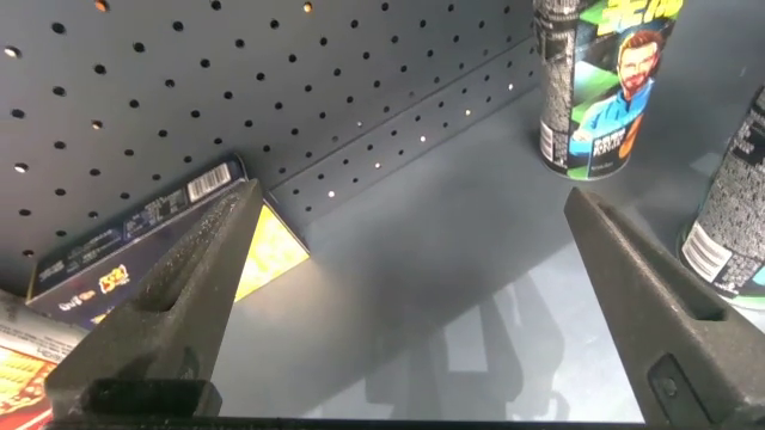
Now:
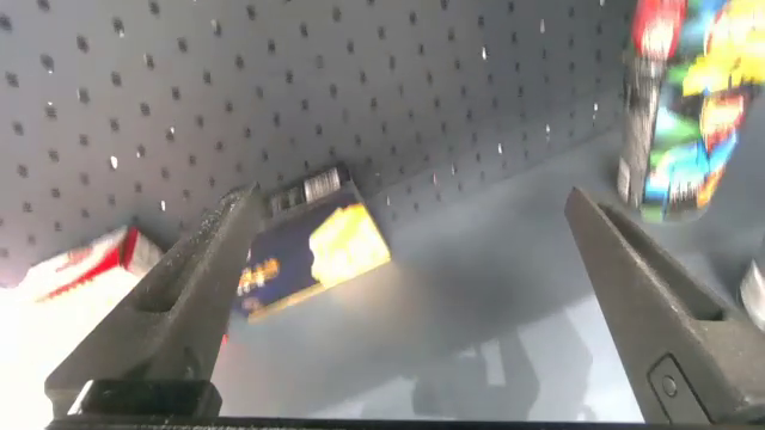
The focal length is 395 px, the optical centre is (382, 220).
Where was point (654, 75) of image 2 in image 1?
[568, 21]
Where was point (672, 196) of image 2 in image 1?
[596, 151]
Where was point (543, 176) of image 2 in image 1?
[465, 145]
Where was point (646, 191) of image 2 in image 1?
[570, 149]
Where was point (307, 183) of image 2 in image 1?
[192, 185]
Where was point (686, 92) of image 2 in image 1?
[602, 36]
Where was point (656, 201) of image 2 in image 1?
[581, 158]
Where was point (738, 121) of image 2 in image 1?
[652, 63]
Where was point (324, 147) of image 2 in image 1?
[208, 136]
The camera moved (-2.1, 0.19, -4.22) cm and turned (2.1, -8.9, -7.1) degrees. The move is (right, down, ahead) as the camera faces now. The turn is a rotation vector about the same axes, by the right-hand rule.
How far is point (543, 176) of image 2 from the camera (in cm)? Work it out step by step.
In image 1: (465, 145)
Lens distortion: small
Corrected for the turn = (465, 145) rotated by (-2.1, 8.9, 7.1) degrees = (539, 172)
Disparity in x = 539 - 543 = -4 px, too small to triangulate
Depth ≈ 40.0 cm
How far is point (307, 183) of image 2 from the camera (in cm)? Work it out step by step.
In image 1: (192, 185)
Lens distortion: small
Corrected for the turn = (192, 185) rotated by (-2.1, 8.9, 7.1) degrees = (268, 183)
Disparity in x = 268 - 307 = -39 px
Pixels from centre = 268 - 382 = -114 px
Depth = (focal length · move right - pixels from centre · move ahead) / disparity = (395 · (-2.1) - (-114) · (-4.22)) / (-39) = (-829.5 - 481.08) / (-39) = -1310.58 / (-39) = 33.6 cm
